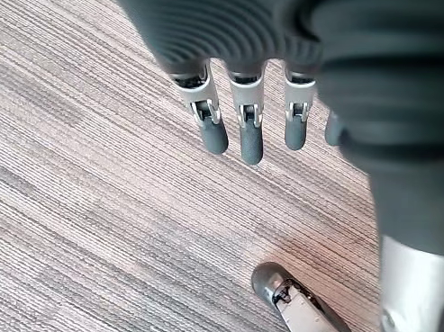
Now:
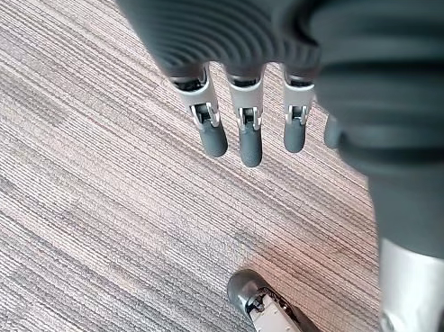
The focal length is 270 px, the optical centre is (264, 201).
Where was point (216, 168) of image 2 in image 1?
[233, 165]
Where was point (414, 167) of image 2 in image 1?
on the gripper
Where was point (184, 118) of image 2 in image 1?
hidden
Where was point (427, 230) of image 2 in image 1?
on the gripper
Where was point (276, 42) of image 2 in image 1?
on the gripper
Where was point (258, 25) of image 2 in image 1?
on the gripper
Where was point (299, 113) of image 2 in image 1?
on the gripper
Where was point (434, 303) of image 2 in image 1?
on the gripper
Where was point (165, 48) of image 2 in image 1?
on the gripper
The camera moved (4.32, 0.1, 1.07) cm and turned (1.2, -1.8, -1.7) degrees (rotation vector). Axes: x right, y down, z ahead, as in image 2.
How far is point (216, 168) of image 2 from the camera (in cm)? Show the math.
Same point in image 1: (233, 165)
Lens distortion: small
Corrected for the turn = (233, 165) rotated by (-1.2, 1.8, 1.7) degrees = (243, 170)
Disparity in x = 243 - 216 = 27 px
Pixels from centre = 243 - 264 = -21 px
Depth = (focal length * move right - pixels from centre * move ahead) / disparity = (270 * 4.32 - (-21) * 1.07) / 27 = (1166.4 - (-22.47)) / 27 = 1188.87 / 27 = 44.0 cm
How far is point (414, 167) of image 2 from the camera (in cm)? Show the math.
Same point in image 1: it moves with the camera, so can't triangulate
Estimated depth ≈ 5.3 cm
